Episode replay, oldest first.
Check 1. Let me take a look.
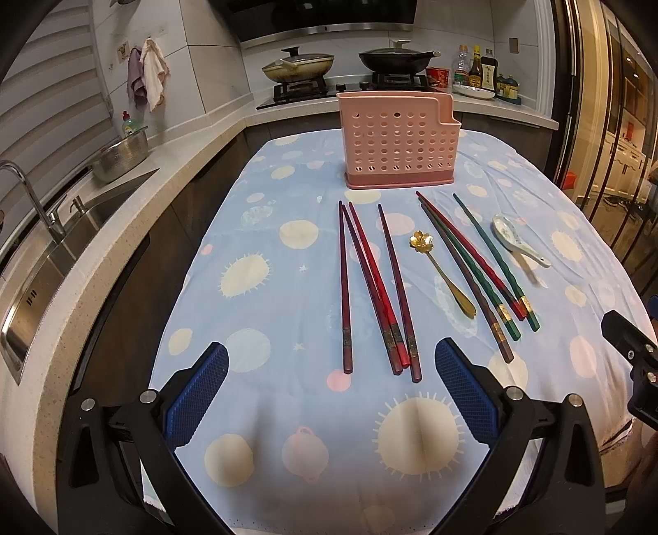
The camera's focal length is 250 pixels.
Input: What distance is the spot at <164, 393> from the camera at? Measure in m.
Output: 0.065 metres
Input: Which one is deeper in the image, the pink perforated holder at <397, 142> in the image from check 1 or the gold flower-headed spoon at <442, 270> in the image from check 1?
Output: The pink perforated holder
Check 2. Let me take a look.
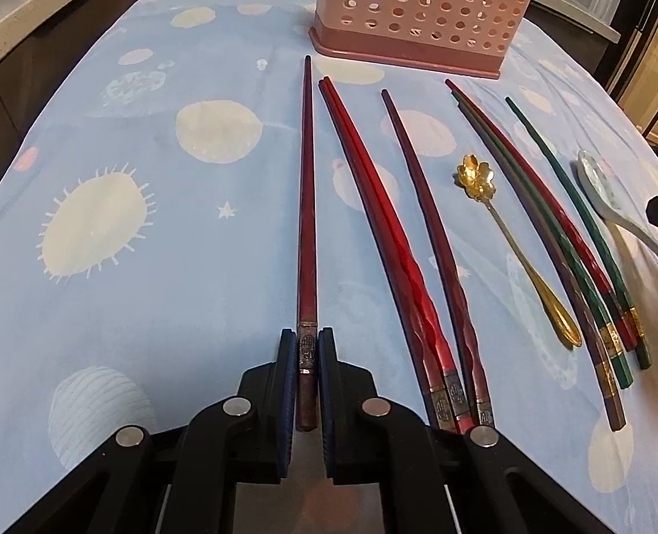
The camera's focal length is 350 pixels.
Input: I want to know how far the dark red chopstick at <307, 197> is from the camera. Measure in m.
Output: 0.164 metres
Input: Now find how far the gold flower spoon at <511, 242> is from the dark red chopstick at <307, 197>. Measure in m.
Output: 0.110 metres
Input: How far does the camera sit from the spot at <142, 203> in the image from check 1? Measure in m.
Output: 0.348 metres
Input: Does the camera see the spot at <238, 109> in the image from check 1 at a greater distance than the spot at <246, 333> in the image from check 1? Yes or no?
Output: Yes
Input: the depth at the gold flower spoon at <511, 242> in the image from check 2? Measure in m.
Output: 0.170 metres
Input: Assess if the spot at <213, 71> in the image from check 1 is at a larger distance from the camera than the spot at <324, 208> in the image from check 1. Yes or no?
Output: Yes
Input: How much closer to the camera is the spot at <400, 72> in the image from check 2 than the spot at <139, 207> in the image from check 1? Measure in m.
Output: 0.099 metres
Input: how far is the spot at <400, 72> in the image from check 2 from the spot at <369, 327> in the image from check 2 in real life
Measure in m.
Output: 0.209 metres
